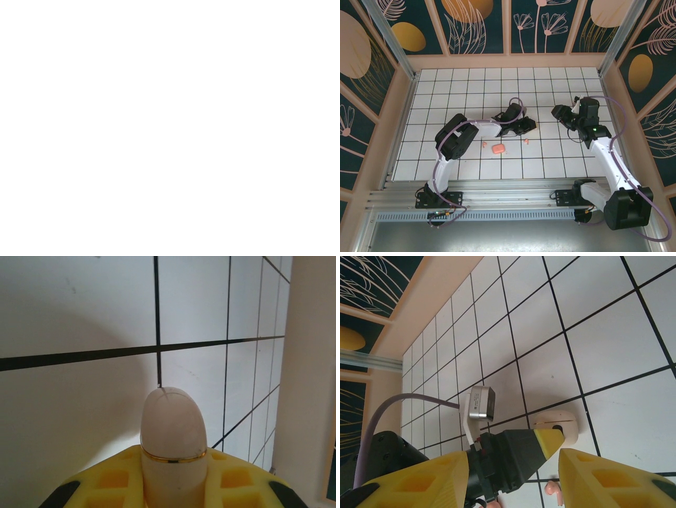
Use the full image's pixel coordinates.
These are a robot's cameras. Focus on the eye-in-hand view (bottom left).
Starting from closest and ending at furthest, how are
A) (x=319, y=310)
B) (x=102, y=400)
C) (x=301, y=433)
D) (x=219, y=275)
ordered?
1. (x=102, y=400)
2. (x=219, y=275)
3. (x=319, y=310)
4. (x=301, y=433)

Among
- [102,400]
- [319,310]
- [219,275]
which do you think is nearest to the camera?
[102,400]

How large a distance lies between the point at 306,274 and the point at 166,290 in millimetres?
456

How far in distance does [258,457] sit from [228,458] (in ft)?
1.12

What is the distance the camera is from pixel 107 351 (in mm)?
94

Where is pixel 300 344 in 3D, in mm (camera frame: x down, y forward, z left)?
(-86, 458, -297)

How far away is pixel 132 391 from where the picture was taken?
4.30 inches

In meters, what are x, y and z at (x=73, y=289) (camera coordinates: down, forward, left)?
(-0.036, 0.079, 0.036)

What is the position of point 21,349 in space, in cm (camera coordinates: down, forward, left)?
(-1.1, 6.8, 4.8)

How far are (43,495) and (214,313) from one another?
0.16 metres

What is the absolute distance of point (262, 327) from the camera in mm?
288

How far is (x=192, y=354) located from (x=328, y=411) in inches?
18.12

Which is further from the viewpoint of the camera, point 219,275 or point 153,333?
point 219,275

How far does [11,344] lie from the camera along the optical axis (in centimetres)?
6.6

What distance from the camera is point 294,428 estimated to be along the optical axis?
1.636 feet

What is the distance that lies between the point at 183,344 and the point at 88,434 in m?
0.08

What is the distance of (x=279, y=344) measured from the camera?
1.283 ft

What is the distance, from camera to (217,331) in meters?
0.18

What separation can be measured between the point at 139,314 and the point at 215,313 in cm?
8.7

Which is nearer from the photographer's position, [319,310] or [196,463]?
[196,463]

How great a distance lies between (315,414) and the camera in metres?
0.47

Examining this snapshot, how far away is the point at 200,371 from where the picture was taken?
0.16 m

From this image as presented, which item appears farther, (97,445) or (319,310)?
(319,310)
